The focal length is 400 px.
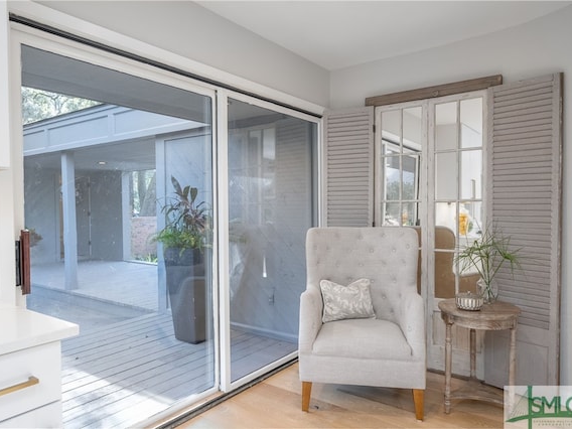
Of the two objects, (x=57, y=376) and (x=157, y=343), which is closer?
(x=57, y=376)

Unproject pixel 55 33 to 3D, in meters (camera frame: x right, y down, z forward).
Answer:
(-1.03, -0.81, 1.81)

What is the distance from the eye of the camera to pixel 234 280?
288 centimetres

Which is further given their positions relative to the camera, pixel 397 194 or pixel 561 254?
pixel 397 194

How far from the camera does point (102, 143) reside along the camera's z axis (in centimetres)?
208

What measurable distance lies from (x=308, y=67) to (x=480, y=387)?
2.69 metres

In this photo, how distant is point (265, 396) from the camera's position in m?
2.68

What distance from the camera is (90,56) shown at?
6.47 feet

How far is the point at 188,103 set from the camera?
2506 millimetres

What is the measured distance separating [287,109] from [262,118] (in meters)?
0.29

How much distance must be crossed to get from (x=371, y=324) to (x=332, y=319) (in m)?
0.26

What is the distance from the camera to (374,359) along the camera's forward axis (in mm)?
2349

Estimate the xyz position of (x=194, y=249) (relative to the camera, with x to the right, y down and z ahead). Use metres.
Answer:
(-0.58, 0.22, 2.58)

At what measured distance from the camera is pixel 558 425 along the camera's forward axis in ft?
7.64

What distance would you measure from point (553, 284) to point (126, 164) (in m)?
2.67

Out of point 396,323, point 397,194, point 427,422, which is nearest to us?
point 427,422

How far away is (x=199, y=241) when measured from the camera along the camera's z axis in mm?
2602

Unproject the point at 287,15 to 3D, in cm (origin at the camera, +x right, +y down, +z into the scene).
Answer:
(1, -129, 261)

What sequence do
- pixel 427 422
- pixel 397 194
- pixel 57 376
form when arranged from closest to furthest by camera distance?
pixel 57 376
pixel 427 422
pixel 397 194

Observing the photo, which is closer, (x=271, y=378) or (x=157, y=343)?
(x=157, y=343)

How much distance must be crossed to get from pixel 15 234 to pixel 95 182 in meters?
0.46

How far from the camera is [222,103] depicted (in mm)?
2651

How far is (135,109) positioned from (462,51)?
2.37 m
